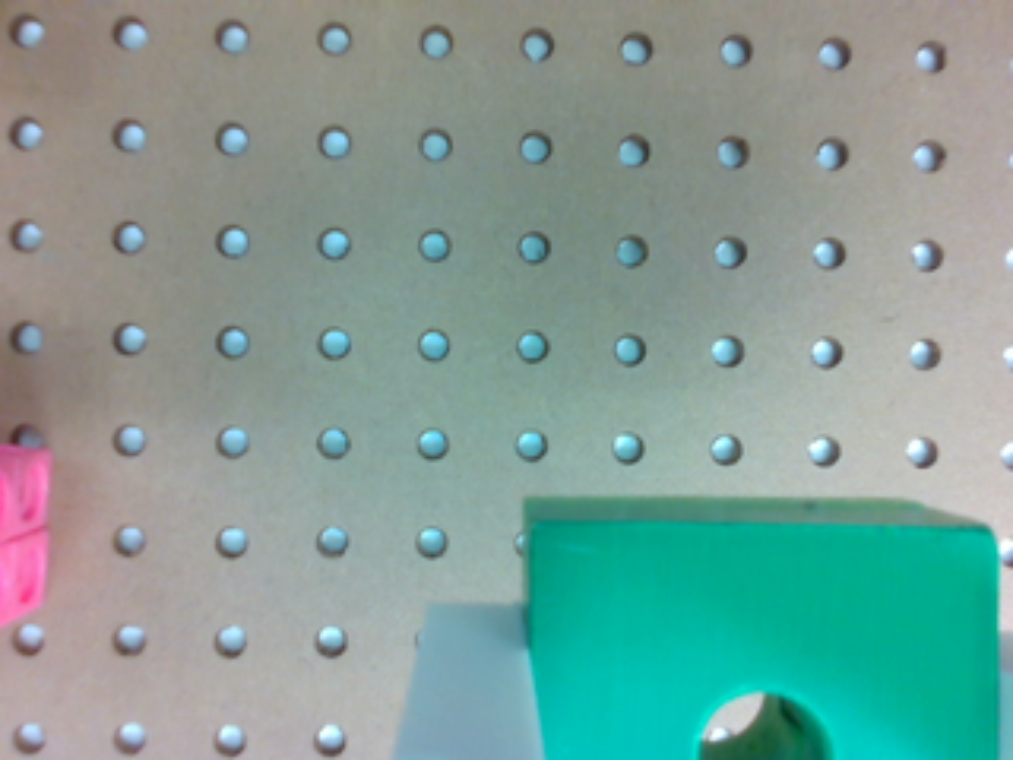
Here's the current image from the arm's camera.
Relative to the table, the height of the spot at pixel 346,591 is 0.0 centimeters.
